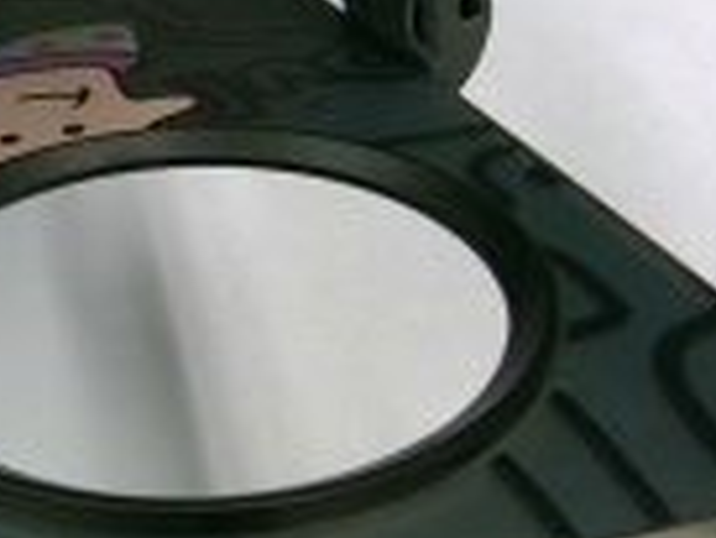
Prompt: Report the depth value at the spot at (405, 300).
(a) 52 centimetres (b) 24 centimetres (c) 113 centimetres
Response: b

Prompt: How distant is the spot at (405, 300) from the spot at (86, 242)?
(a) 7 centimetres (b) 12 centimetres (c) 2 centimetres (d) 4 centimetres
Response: a

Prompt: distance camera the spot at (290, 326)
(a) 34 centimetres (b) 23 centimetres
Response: b

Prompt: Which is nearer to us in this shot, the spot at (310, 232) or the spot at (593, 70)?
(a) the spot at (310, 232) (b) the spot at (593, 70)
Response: a

